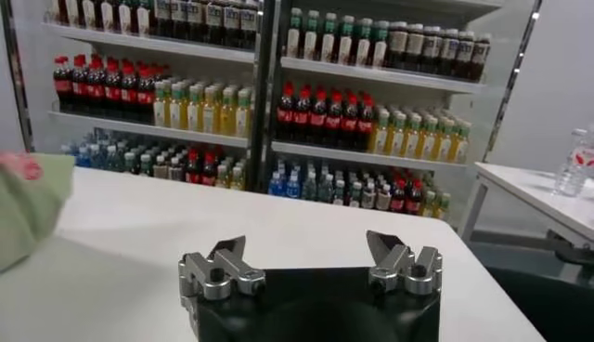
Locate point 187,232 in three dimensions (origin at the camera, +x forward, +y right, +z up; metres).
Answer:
(0.505, -0.185, -0.095)

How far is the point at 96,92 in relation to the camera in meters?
1.321

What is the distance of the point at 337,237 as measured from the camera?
551 millimetres

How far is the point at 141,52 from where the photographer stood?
5.057 feet

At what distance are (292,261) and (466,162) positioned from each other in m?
1.217

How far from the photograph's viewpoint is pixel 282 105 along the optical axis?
4.366 feet

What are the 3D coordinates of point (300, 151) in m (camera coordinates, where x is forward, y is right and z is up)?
(1.361, -0.001, 0.100)

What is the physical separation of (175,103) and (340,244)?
43.21 inches

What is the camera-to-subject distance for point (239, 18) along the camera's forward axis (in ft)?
4.103

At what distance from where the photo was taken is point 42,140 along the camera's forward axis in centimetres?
148.8

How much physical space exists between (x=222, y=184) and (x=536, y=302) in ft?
3.921

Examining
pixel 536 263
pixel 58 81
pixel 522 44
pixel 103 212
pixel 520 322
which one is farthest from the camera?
pixel 536 263

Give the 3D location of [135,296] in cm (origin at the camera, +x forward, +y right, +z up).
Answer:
(36.6, -19.7, -14.6)

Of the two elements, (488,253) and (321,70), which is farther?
(488,253)

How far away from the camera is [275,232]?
0.540 metres

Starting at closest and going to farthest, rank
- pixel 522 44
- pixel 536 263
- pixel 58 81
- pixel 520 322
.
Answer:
pixel 520 322 < pixel 522 44 < pixel 58 81 < pixel 536 263

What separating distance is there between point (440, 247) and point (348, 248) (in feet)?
0.598

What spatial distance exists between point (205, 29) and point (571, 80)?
2081 millimetres

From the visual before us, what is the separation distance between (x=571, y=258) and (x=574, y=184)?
1.293 feet

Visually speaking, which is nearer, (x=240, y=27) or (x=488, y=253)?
(x=240, y=27)

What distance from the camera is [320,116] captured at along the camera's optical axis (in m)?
1.348

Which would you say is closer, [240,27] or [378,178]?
[240,27]

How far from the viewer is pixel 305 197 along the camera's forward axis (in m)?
1.447
